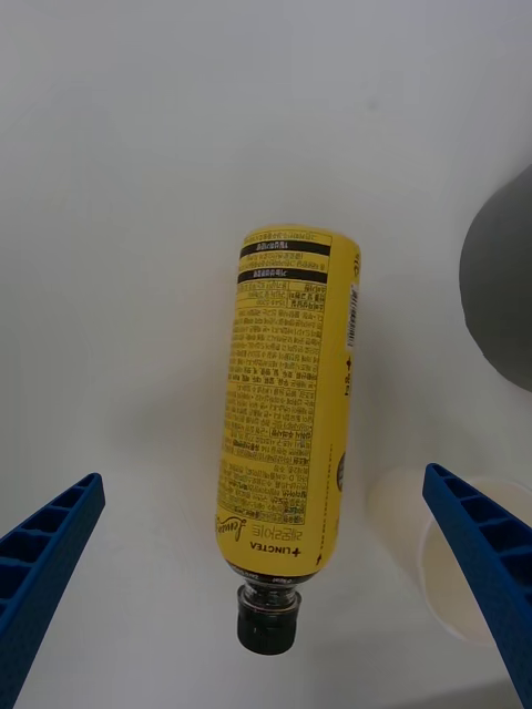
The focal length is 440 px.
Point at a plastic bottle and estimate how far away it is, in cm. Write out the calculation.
Position in the image: (292, 443)
Edge pixels: (265, 654), (303, 228)
Span in pixels = √((303 - 265)² + (654 - 228)²) = 428 px
True span ≈ 20.3 cm
Depth = focal length · true span / span in pixels = 440 · 20.3 / 428 = 20.9 cm
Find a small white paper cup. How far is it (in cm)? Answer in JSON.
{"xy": [446, 582], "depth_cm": 19.0}
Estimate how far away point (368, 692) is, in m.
0.261
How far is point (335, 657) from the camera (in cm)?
25.8
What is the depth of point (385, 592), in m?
0.266
